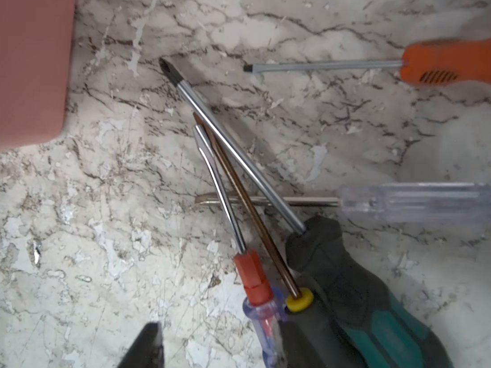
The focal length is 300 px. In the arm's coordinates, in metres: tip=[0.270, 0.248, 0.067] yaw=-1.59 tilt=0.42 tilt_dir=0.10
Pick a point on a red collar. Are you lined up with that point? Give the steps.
Red collar: at (260, 295)
Where the gripper would land: (219, 273)
Offset right in the image ≈ 0.020 m
Offset up in the image ≈ -0.005 m
Image right, in the arm's axes = (cos(yaw), sin(yaw)) = (cos(-1.59), sin(-1.59)) = (-0.019, -1.000)
Image up, in the arm's axes = (-sin(yaw), cos(yaw)) = (1.000, -0.019)
Move = offset right × image right + offset up × image up = 0.020 × (-0.019, -1.000) + (-0.005) × (1.000, -0.019) = (-0.005, -0.020) m
Target = tip + move = (0.270, 0.248) + (-0.005, -0.020) = (0.265, 0.228) m
Distance to move = √((-0.005)² + (-0.020)²) = 0.021 m
Lined up (within 0.02 m)? 0.021 ≥ 0.02, so no
